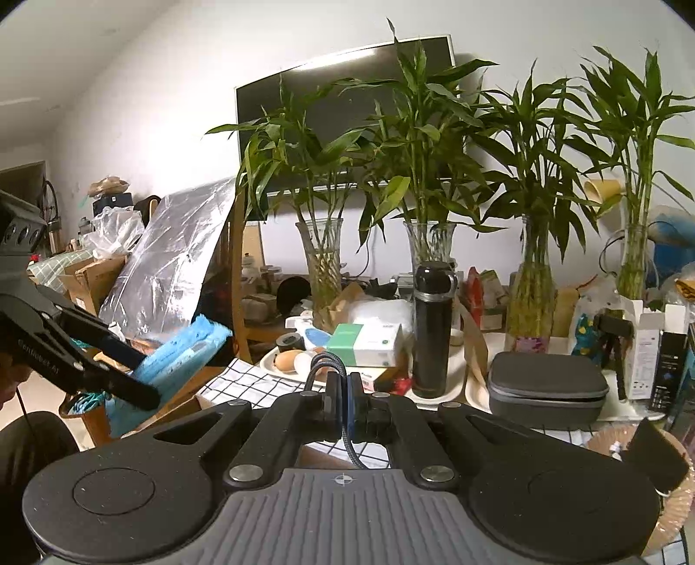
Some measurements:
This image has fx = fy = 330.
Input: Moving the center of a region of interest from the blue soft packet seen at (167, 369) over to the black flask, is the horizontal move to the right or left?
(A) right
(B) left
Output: A
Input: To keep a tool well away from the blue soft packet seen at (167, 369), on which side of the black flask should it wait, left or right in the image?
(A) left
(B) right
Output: B
